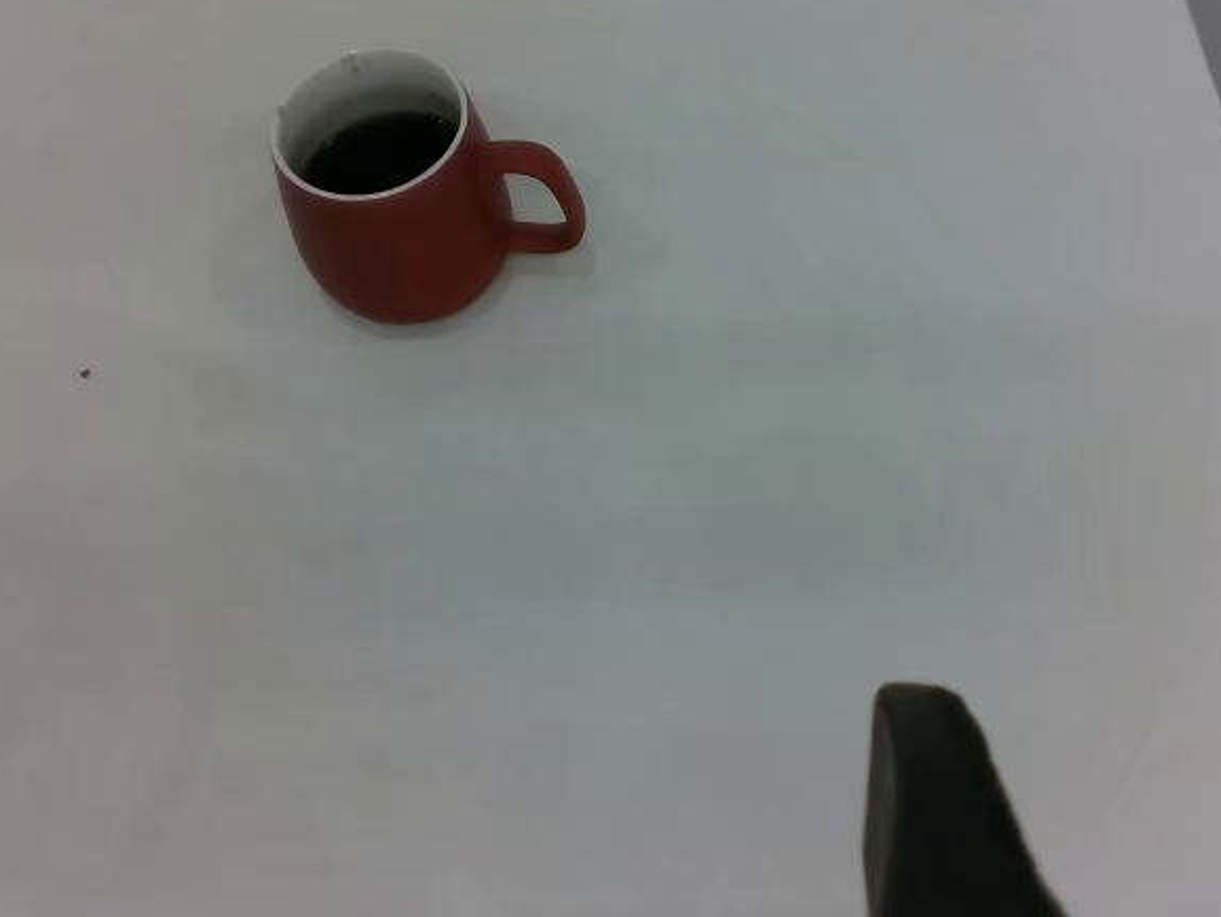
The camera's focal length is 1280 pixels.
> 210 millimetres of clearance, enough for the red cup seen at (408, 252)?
Yes
